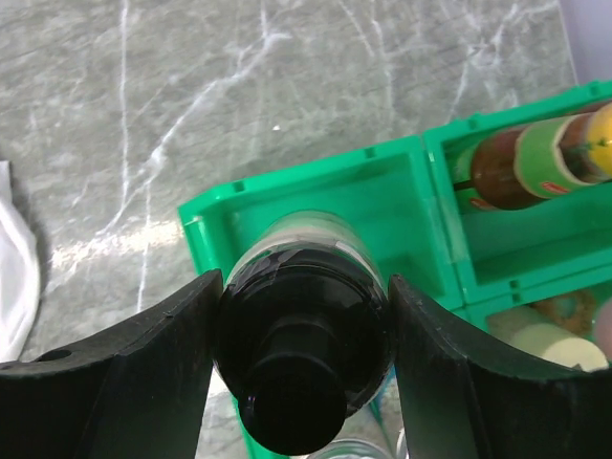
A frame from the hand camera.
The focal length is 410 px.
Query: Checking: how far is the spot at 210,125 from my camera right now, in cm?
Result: 34.7 centimeters.
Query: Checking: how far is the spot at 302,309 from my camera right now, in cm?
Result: 11.7 centimeters.
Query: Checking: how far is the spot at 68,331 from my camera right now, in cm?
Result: 34.8 centimeters.
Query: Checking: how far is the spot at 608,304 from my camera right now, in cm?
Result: 27.1 centimeters.
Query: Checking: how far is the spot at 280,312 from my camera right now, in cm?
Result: 11.7 centimeters.
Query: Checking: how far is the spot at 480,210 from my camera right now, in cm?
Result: 28.5 centimeters.
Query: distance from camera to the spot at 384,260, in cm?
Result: 34.7 centimeters.
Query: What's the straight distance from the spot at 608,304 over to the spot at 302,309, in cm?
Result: 25.9 centimeters.
